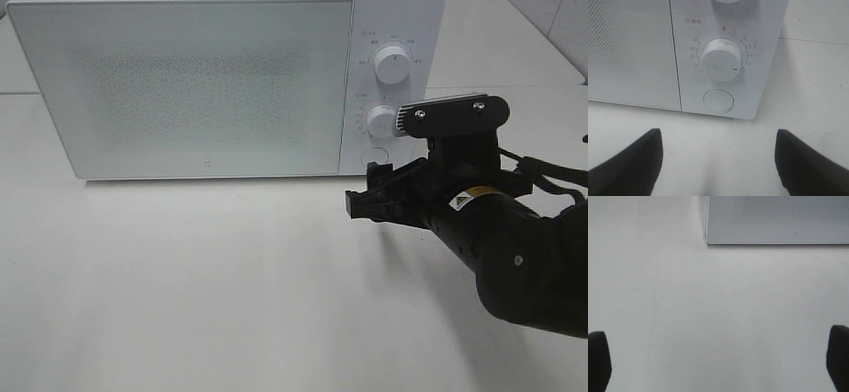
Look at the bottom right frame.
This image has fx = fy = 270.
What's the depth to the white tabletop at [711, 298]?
467 mm
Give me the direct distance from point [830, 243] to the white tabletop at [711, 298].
277 mm
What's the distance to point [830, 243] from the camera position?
553 mm
